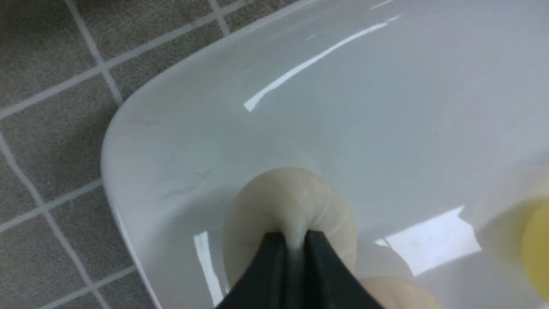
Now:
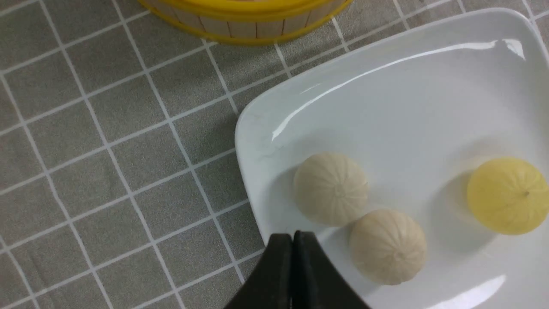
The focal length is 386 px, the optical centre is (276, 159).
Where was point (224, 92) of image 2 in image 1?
[92, 60]
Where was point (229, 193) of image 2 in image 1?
[117, 249]
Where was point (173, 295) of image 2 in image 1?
out of view
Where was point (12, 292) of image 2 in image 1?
out of view
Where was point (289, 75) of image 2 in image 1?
[222, 27]
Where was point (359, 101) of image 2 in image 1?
[357, 82]
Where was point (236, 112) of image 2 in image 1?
[118, 102]
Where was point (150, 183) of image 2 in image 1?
out of view
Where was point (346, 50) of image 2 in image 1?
out of view
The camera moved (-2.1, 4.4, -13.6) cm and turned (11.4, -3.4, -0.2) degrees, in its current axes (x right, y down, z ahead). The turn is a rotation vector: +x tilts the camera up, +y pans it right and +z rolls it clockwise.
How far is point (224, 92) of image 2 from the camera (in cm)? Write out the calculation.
In image 1: (92, 60)
Lens distortion: small
With the camera's turn undone = (92, 60) rotated by (-11.4, 3.4, 0.2) degrees = (125, 140)
Shift in x = 125 - 224 = -99 px
Pixels from centre = 125 - 276 = -151 px
Depth = (focal length × move right - pixels from centre × move ahead) / shift = (386 × (-2.1) - (-151) × (-13.6)) / (-99) = (-810.6 - 2053.6) / (-99) = -2864.2 / (-99) = 28.9 cm
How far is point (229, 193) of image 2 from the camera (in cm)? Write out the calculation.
In image 1: (117, 249)
Lens distortion: small
With the camera's turn undone = (117, 249) rotated by (-11.4, 3.4, 0.2) degrees = (133, 331)
Shift in y = 331 - 193 = 138 px
Pixels from centre = 331 - 159 = 172 px
Depth = (focal length × move down - pixels from centre × move ahead) / shift = (386 × 4.4 - 172 × (-13.6)) / 138 = (1698.4 - (-2339.2)) / 138 = 4037.6 / 138 = 29.3 cm
